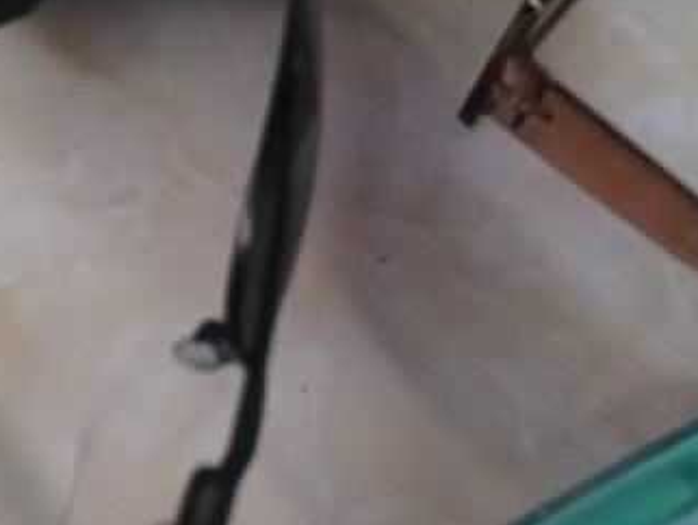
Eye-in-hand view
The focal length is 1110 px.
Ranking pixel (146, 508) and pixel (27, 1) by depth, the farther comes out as pixel (146, 508).
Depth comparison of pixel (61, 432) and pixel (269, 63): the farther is pixel (269, 63).
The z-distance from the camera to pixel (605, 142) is 19.2 centimeters.
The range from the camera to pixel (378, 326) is 20.5 centimeters.
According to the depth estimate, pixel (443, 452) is 19.9 centimeters from the camera.
